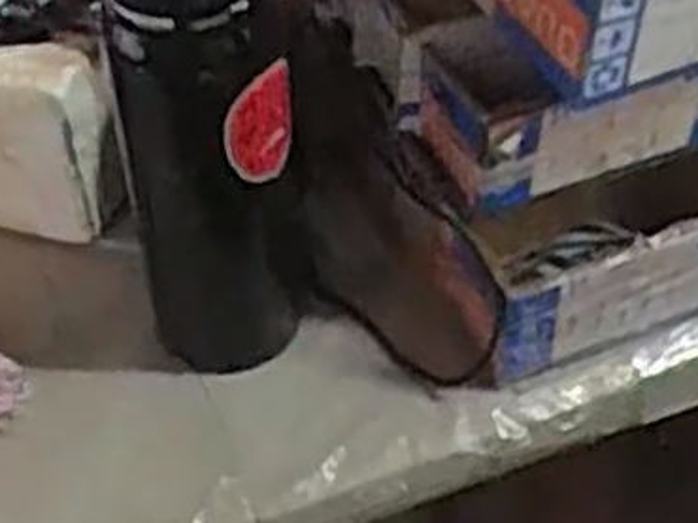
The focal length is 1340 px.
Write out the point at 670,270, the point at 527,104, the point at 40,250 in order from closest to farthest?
the point at 527,104, the point at 670,270, the point at 40,250

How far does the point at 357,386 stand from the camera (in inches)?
27.80

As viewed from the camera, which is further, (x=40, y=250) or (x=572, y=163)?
(x=40, y=250)

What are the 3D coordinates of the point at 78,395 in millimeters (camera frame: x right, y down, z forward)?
(-142, 70, 719)

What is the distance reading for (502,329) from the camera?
2.160ft

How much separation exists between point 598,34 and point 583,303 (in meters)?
0.16

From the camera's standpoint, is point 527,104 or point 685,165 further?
point 685,165

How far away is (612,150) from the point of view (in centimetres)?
66.0

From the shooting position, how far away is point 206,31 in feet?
1.83

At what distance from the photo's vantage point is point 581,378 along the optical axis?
71.0 cm

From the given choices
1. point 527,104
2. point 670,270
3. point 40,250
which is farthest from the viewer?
point 40,250

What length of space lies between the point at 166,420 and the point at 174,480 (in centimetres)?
4.0

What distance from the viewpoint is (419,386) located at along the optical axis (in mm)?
703

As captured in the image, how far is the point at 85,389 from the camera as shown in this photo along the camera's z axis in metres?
0.72

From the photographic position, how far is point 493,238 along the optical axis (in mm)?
731

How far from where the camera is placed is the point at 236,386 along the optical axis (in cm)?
70.8

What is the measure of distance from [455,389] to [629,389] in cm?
9.9

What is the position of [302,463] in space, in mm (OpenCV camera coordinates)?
(-23, 101, 672)

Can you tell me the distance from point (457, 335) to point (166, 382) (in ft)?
0.63

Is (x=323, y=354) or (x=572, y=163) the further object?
(x=323, y=354)

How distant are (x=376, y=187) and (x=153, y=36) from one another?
234 millimetres

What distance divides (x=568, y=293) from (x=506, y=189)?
63 mm

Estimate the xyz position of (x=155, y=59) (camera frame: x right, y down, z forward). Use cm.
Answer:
(-8.0, -8.4, 56.5)
